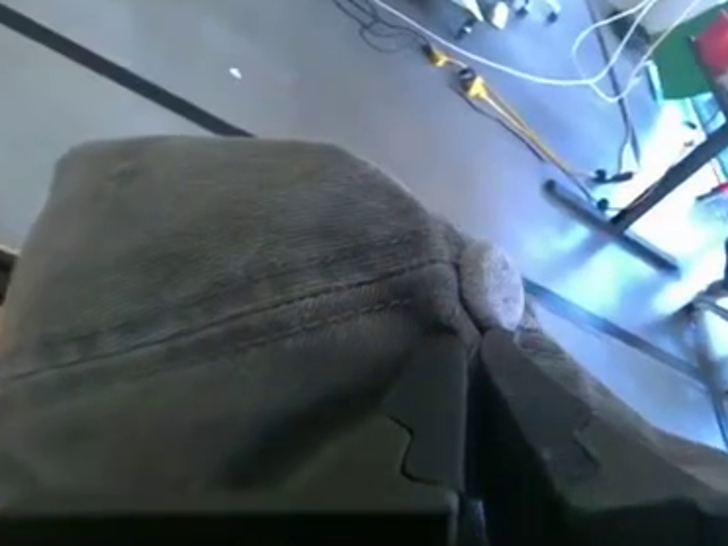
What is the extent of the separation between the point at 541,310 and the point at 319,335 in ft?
6.933

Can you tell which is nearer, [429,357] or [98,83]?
[429,357]

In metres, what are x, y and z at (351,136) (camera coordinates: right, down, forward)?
(-0.039, -0.458, 2.140)

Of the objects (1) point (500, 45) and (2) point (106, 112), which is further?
(1) point (500, 45)

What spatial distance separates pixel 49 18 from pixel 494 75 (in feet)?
6.226

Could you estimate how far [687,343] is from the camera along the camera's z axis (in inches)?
98.80

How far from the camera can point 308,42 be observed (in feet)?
7.617

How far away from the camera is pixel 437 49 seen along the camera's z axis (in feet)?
9.170

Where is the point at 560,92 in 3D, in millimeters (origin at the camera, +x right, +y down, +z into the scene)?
(1030, -941, 3252)

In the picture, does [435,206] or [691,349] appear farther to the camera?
[691,349]

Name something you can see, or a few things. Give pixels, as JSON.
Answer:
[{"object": "top button", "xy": [496, 286]}, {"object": "crown", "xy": [445, 302]}]

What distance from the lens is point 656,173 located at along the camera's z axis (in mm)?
3056

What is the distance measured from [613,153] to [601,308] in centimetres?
118.3

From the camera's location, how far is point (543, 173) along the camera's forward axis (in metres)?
2.682

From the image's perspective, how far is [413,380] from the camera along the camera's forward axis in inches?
3.25

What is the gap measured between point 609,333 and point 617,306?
0.179m

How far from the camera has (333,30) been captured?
2464mm

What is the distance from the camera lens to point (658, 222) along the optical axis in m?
2.861
